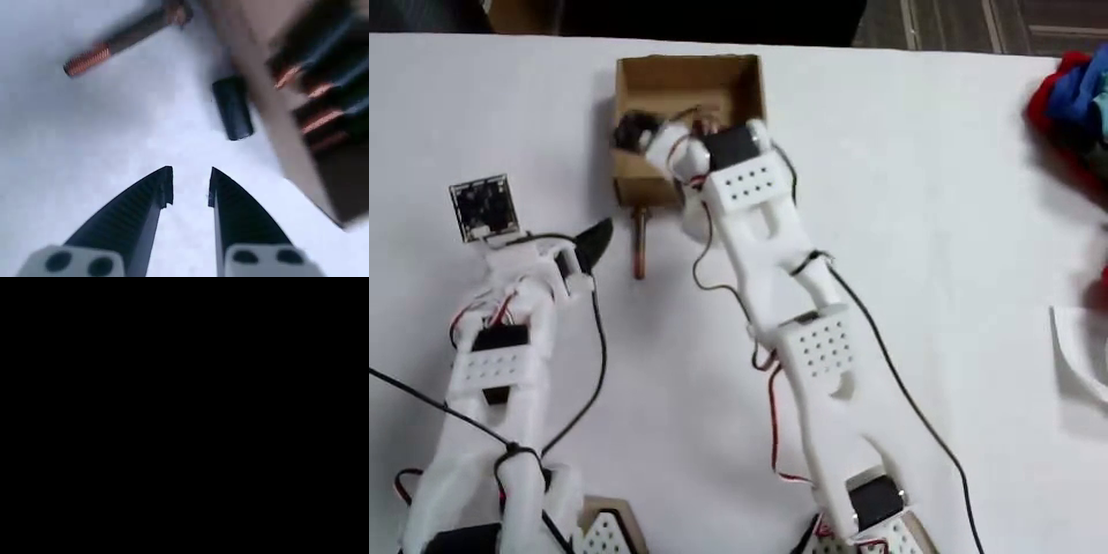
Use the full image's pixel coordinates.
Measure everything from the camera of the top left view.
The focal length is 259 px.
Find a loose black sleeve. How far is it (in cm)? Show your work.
Position in the image: (232, 107)
Edge pixels: (226, 77), (241, 139)
Apparent span = √((241 - 226)² + (139 - 77)²) = 64 px
Physical span ≈ 3.6 cm
Depth = focal length × physical span / apparent span = 259 × 3.6 / 64 = 14.6 cm
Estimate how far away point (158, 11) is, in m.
0.135
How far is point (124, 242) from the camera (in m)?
0.083
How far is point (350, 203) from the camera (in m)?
0.133
